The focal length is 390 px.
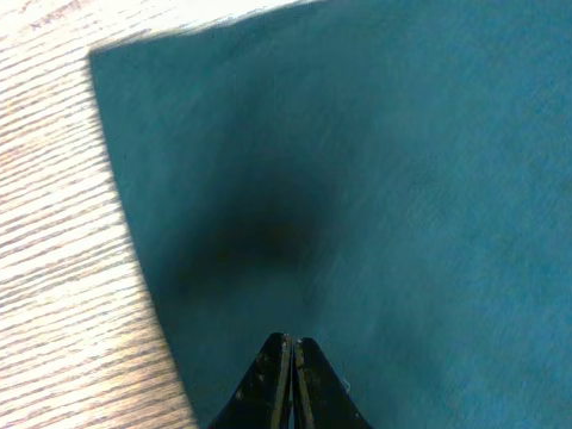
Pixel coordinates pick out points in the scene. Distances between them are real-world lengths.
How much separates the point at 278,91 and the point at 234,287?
2.83 inches

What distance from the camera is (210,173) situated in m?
0.14

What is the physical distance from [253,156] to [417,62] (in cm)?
6.6

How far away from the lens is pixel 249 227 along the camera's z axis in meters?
0.14

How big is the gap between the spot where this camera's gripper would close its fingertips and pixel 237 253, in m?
0.05

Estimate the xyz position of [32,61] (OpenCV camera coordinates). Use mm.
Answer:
(-91, -55, 140)

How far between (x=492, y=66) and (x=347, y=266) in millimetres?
86

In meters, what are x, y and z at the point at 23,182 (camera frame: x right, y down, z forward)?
(-0.096, -0.012, 0.143)

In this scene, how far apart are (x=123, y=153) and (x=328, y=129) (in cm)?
7.4

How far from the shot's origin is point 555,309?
0.13 m

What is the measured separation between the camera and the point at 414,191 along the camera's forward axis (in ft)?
0.45

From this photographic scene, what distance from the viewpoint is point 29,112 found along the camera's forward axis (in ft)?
0.46

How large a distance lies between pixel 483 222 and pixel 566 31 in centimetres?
7.1

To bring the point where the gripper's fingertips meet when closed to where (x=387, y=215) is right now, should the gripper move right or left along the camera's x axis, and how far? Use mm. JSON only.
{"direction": "right", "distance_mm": 35}

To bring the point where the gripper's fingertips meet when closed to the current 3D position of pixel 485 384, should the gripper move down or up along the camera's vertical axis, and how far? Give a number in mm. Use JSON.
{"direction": "down", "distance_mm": 28}

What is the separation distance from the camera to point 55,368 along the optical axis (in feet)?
0.47

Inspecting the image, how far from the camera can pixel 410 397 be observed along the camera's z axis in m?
0.14

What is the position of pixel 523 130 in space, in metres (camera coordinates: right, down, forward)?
(0.083, -0.029, 0.132)

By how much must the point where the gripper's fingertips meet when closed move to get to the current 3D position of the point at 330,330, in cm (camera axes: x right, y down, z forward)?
(1.5, 0.8, 4.4)

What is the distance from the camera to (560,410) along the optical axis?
136mm

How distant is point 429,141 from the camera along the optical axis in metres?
0.14

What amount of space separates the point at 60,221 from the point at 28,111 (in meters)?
0.04
